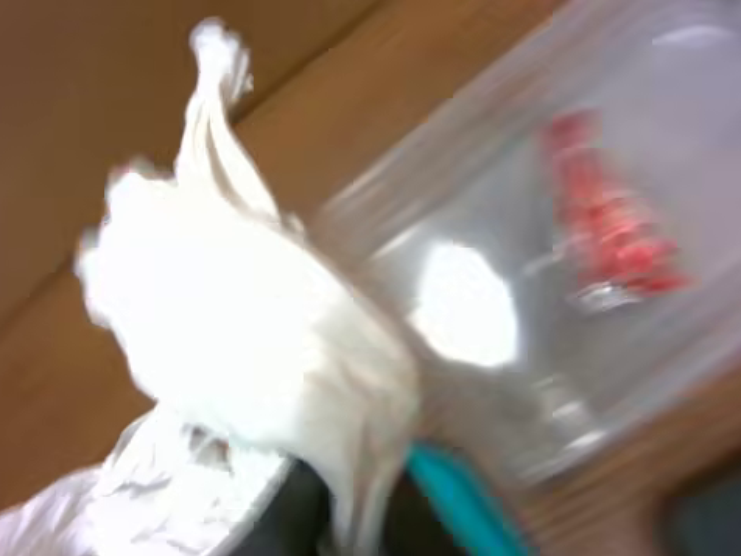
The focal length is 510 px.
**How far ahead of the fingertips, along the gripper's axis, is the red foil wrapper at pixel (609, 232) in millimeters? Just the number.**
255

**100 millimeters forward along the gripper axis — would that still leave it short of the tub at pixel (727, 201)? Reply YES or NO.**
YES

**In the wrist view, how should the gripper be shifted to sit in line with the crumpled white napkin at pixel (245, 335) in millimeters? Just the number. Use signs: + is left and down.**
+17, -28

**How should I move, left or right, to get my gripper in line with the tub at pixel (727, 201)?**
right

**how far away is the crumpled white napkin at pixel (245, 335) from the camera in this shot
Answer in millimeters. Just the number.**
82

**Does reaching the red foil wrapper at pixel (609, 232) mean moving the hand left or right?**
right

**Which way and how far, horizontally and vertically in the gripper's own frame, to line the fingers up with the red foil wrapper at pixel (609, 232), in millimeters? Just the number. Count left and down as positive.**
-176, +44

